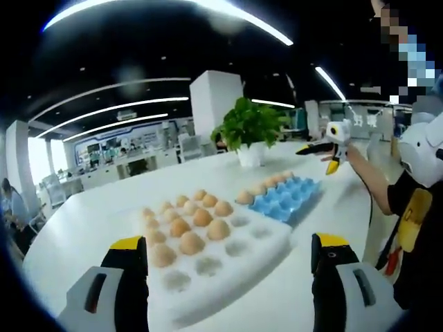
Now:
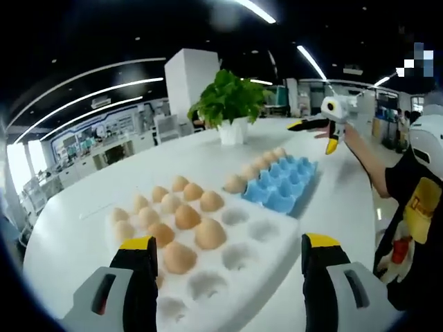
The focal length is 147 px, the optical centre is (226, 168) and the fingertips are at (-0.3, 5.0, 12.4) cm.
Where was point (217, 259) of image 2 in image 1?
[221, 247]
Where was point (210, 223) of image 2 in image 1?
[219, 223]
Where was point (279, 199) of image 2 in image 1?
[280, 211]
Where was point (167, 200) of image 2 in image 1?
[188, 205]
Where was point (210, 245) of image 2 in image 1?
[217, 237]
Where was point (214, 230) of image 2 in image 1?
[222, 228]
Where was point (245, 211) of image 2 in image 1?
[249, 217]
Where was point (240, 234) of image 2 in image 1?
[242, 232]
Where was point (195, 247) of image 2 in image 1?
[205, 239]
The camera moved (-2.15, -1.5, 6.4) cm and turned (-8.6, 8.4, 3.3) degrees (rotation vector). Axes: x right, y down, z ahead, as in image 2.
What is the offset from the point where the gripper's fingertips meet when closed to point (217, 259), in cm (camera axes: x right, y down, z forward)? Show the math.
Match in image 1: (221, 247)
Lens distortion: large, but it has little effect on this depth
With the camera's turn undone = (221, 247) rotated by (8.6, -8.4, -3.3) degrees = (204, 222)
Shift in y = 222 - 259 = -37 px
Pixels from centre = 222 - 168 = 54 px
Depth = (focal length * move down - pixels from centre * move ahead) / shift = (147 * (-1.5) - 54 * 6.4) / (-37) = (-220.5 - 345.6) / (-37) = -566.1 / (-37) = 15.3 cm
Right of the camera ~ -1.1 cm
Down from the camera ~ 10.9 cm
From the fingertips = (right, down, depth) - fingertips = (-1.1, 10.9, 15.3) - (-0.3, 5.0, 12.4) = (-0.8, 5.9, 2.9) cm
Would closing now pinch that exact spot? no
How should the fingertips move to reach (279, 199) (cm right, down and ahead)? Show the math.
Match in image 1: (280, 211)
Lens distortion: small
With the camera's turn undone = (280, 211) rotated by (8.6, -8.4, -3.3) degrees = (257, 184)
Shift in x = 257 - 279 = -22 px
Pixels from centre = 257 - 226 = 31 px
Depth = (focal length * move right - pixels from centre * move ahead) / shift = (147 * (-2.15) - 31 * 6.4) / (-22) = (-316.05 - 198.4) / (-22) = -514.45 / (-22) = 23.4 cm
Right of the camera ~ 9.1 cm
Down from the camera ~ 5.2 cm
From the fingertips = (right, down, depth) - fingertips = (9.1, 5.2, 23.4) - (-0.3, 5.0, 12.4) = (9.4, 0.2, 11.0) cm
Would closing now pinch that exact spot? no
